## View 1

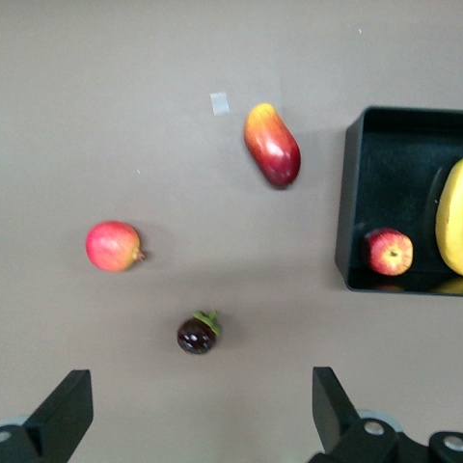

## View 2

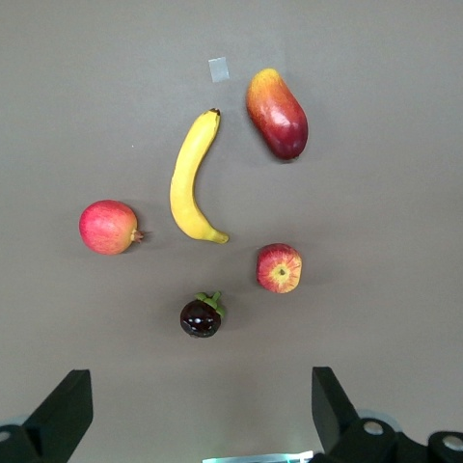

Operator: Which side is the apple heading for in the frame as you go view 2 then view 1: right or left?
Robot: right
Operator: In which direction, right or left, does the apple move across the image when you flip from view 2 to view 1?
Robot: right
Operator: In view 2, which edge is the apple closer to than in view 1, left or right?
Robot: left
